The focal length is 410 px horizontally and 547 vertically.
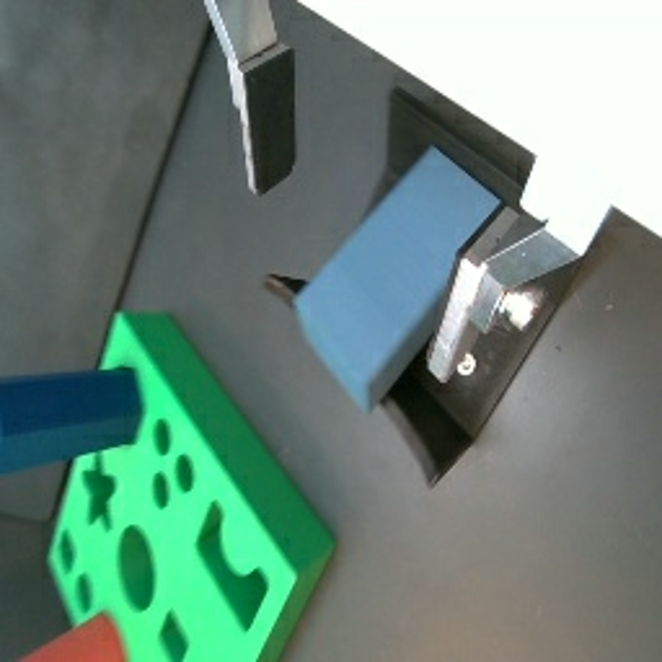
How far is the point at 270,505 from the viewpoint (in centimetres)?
28.1

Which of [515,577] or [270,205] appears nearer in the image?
[515,577]

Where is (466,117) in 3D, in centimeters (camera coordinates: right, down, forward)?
(8.6, -9.8, 24.2)

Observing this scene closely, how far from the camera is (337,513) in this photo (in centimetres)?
28.9

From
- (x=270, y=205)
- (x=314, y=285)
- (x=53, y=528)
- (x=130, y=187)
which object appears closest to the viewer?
(x=314, y=285)

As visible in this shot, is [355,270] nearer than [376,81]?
Yes

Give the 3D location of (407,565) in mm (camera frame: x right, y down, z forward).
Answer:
(54, 112, 261)

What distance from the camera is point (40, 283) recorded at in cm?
40.4

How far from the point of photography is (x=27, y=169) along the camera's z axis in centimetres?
36.6

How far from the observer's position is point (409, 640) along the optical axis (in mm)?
260

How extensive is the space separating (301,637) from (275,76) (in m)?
0.293

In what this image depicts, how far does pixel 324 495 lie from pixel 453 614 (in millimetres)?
101

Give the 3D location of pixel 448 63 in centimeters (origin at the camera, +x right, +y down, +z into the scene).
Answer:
(2.3, -3.7, 7.2)

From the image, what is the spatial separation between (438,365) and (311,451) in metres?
0.182

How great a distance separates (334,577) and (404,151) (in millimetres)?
223

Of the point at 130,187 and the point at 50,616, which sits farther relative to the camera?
the point at 50,616

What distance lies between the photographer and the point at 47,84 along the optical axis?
345 millimetres

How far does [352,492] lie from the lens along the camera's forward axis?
0.283 metres

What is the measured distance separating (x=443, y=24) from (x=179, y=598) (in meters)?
0.329

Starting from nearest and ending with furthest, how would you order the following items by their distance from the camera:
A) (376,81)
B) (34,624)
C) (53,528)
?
(376,81) < (34,624) < (53,528)

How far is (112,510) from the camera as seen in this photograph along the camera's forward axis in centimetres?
35.3

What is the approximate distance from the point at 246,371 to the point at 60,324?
23.3 centimetres

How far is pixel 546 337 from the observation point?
0.218 m
